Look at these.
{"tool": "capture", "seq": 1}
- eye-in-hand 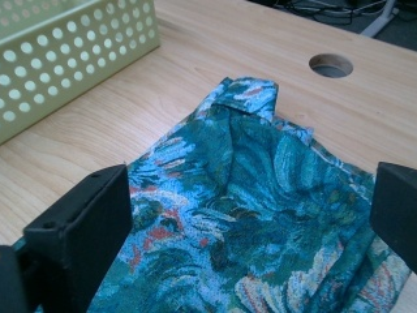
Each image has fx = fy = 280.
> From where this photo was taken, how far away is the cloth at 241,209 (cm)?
19.8 cm
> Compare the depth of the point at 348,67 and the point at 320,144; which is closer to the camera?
the point at 320,144
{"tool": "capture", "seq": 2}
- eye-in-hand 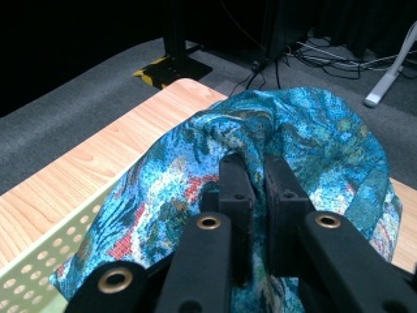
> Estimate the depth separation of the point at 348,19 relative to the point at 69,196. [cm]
145.9 cm
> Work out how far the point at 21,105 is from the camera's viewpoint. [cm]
132.9 cm
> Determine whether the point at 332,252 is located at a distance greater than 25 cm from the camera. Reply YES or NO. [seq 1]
NO
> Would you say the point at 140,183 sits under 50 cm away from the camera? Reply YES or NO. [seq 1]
YES
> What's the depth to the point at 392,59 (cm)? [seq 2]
176.4 cm
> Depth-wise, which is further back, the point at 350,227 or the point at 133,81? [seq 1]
the point at 133,81
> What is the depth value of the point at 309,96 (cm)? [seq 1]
29.2 cm
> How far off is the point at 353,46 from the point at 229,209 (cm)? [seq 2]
219.1 cm
